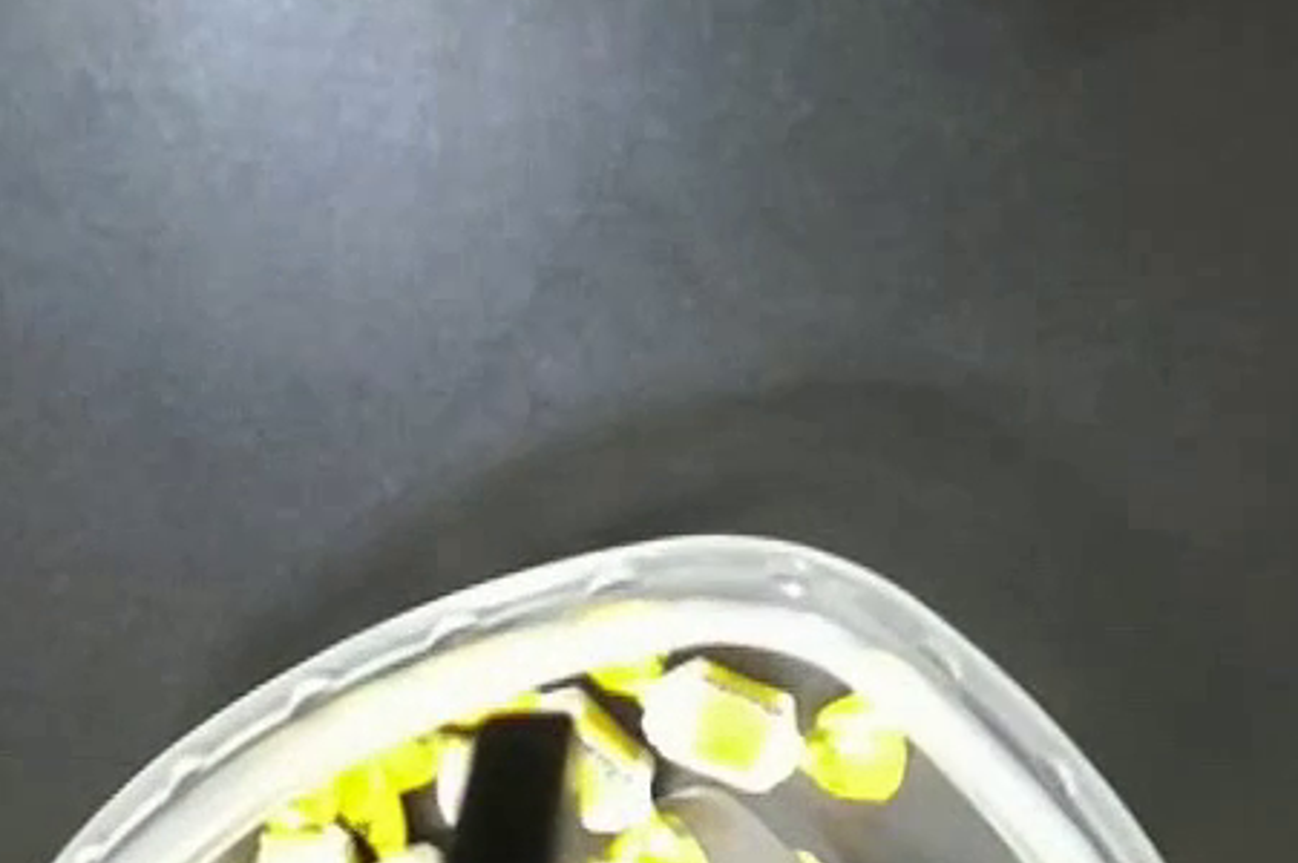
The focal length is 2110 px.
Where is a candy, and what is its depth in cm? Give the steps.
Pixel: (715, 717)
Endpoints: (647, 695), (802, 757)
Size in the image = √((802 − 647)² + (757 − 695)²) = 167 px
True size ≈ 2.7 cm
Depth = focal length × true size ÷ size in the image = 2110 × 2.7 ÷ 167 = 34.1 cm
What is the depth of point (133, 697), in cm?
36.3
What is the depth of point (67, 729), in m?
0.367
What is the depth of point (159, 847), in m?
0.359
